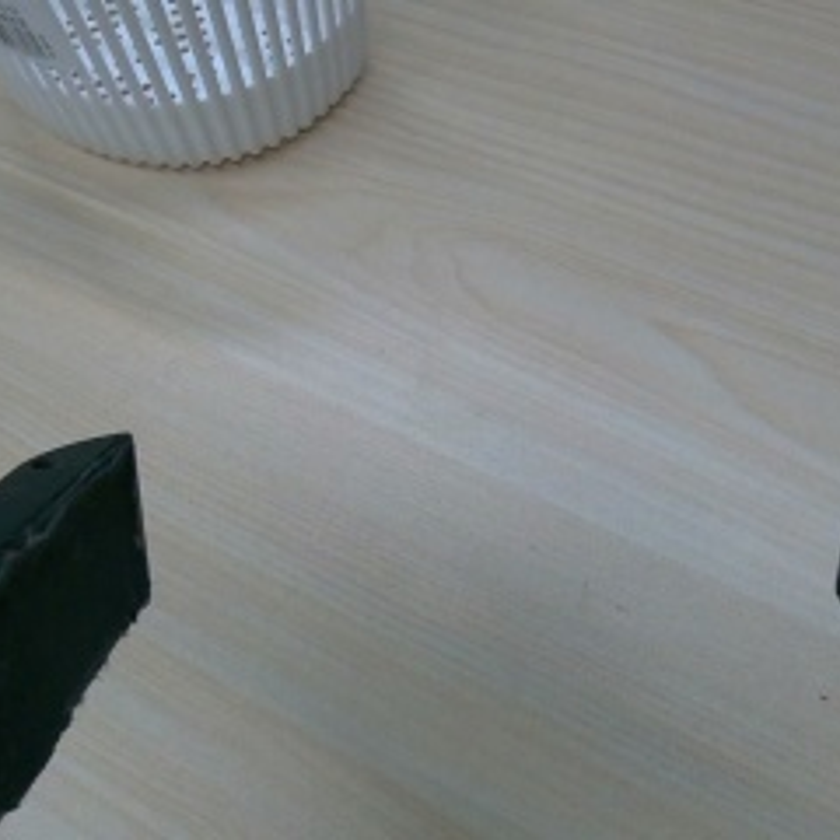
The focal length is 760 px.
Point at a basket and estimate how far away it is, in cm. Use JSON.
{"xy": [176, 82], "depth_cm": 23.6}
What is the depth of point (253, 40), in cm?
23.4
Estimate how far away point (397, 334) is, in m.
0.235
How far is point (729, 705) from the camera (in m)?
0.183
